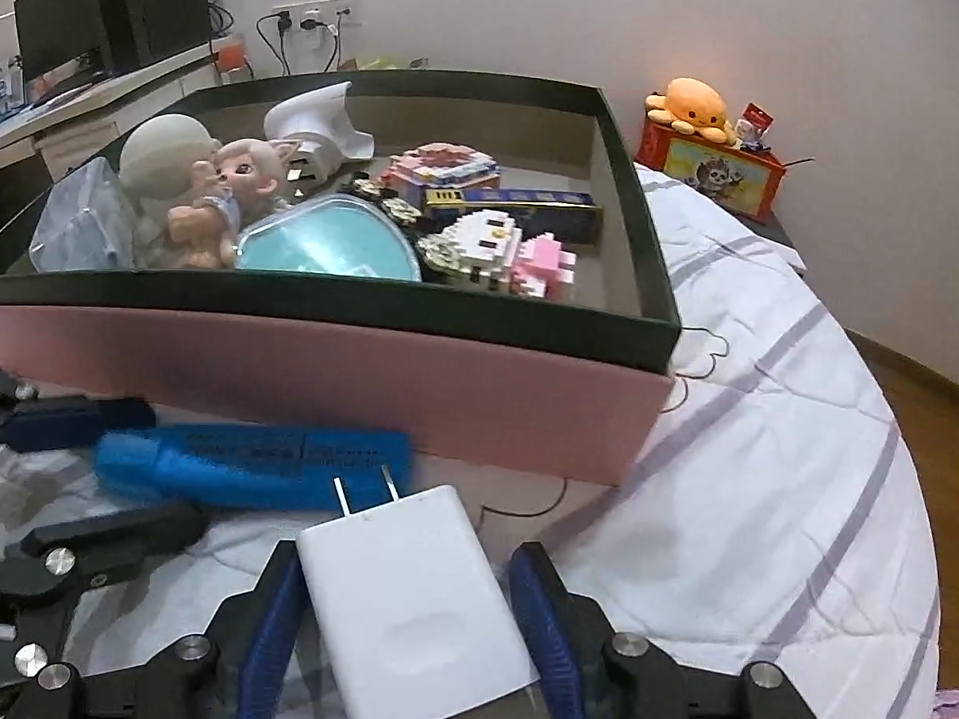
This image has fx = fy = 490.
Is the white charger farther from the camera or closer to it than the little block animal?
A: farther
B: closer
Answer: B
When the little block animal is moved to the white charger, is the motion up or down in the image?
A: up
B: down
Answer: B
With fingers that open to 2cm, is the white charger narrow enough for the gripper to close around it?
A: No
B: Yes
Answer: A
